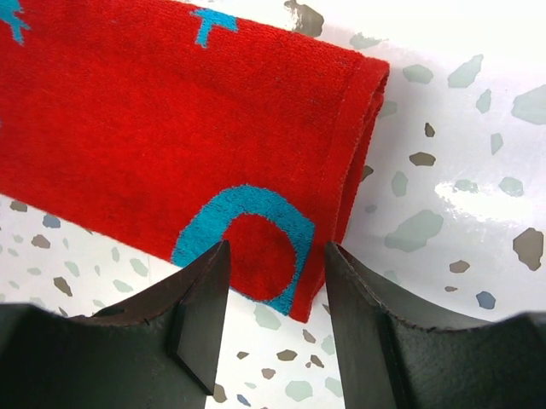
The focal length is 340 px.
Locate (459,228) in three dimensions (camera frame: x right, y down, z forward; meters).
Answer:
(0.080, 0.009, 0.149)

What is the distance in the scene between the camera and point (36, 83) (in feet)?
0.58

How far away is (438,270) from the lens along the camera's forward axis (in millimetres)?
159

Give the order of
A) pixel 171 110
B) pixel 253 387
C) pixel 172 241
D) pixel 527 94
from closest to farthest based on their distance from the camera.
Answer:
pixel 527 94 → pixel 171 110 → pixel 172 241 → pixel 253 387

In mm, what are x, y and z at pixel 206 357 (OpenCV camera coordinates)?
(-22, 45, 102)

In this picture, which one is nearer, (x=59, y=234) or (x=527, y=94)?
(x=527, y=94)

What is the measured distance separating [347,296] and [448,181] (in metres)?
0.08

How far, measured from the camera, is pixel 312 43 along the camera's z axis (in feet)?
0.42

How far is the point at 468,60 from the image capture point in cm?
12.7

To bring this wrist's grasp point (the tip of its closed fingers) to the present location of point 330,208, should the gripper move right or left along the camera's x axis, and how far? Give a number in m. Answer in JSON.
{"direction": "right", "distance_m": 0.023}

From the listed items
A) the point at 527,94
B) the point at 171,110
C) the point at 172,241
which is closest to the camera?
the point at 527,94

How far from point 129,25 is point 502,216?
182 millimetres

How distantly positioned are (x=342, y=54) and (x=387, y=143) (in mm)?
43

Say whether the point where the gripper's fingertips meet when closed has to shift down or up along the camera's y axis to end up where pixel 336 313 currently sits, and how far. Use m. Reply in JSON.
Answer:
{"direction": "down", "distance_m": 0.019}

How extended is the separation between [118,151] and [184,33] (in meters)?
0.07

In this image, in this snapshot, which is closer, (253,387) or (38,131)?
(38,131)

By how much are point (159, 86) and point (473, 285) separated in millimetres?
174

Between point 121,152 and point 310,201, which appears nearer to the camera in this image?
point 310,201

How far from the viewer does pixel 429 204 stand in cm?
15.0

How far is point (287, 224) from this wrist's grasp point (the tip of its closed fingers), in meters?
0.01

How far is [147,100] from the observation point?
0.531ft

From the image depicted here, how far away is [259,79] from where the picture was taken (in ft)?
0.45

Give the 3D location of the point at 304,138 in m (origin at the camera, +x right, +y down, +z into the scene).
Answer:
(0.011, -0.030, 0.142)

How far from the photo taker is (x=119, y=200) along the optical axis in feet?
0.61

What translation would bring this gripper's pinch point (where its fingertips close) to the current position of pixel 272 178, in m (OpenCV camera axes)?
(-0.002, -0.032, 0.005)

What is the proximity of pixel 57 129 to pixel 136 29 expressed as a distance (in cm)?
7.9

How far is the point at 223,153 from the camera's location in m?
0.16
